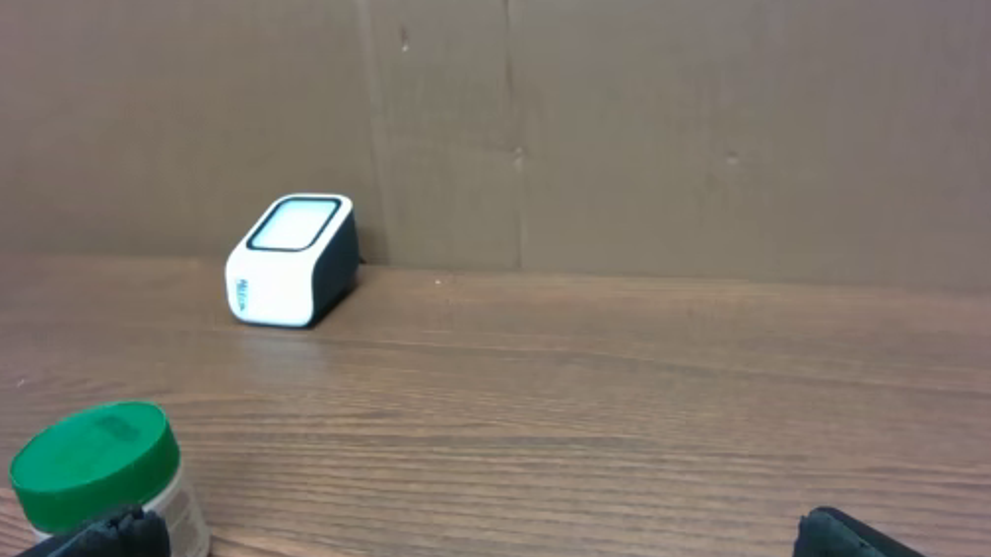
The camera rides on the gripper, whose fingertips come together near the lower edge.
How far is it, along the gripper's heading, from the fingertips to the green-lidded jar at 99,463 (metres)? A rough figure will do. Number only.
0.15
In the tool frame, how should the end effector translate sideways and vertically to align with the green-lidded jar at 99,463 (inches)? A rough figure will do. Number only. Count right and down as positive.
-7, 4
